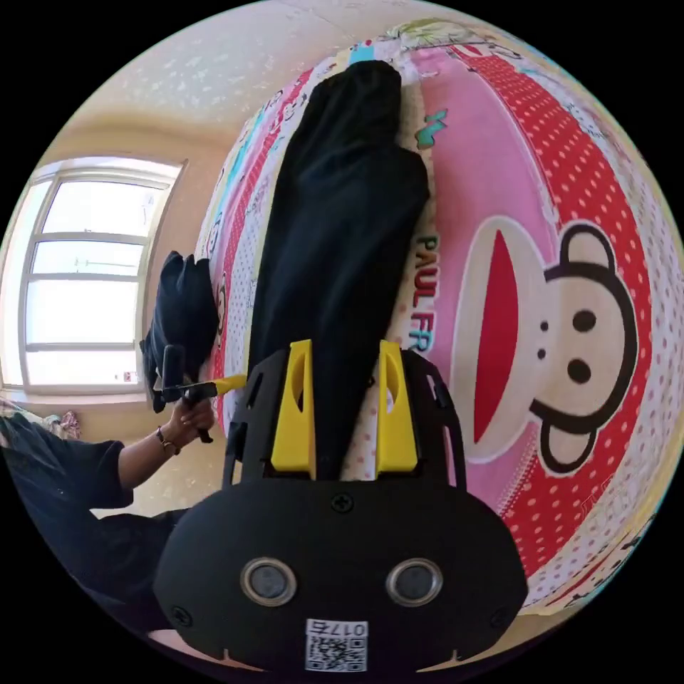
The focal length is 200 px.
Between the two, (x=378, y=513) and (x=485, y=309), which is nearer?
(x=378, y=513)

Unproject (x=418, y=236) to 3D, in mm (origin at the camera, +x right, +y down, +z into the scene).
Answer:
(61, -89, 136)

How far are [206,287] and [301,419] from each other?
0.567 m

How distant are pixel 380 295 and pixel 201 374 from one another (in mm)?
593

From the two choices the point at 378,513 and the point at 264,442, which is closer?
the point at 378,513

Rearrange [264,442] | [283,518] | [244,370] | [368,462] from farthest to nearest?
[244,370], [368,462], [264,442], [283,518]

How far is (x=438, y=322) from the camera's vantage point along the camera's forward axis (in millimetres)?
128

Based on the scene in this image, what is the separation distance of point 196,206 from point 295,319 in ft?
4.459

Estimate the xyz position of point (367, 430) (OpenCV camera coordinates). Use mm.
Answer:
(22, 71, 164)

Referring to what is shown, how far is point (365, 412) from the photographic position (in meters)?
0.166

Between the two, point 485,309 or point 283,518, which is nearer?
point 283,518

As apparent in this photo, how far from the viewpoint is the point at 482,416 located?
10.5cm

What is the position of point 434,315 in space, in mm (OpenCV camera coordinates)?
(65, -23, 131)

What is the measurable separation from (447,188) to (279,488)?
208mm

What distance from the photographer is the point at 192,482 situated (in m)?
0.822

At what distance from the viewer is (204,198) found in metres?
0.838

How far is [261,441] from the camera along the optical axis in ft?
0.211

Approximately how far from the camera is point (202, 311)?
43.1 cm

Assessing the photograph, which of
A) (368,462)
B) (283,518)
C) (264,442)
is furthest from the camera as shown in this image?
(368,462)

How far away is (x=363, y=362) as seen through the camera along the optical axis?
15.8cm

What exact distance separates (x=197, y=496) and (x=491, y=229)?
147.8 centimetres

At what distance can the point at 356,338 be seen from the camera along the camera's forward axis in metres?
0.153

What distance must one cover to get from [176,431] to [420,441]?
45.9 centimetres
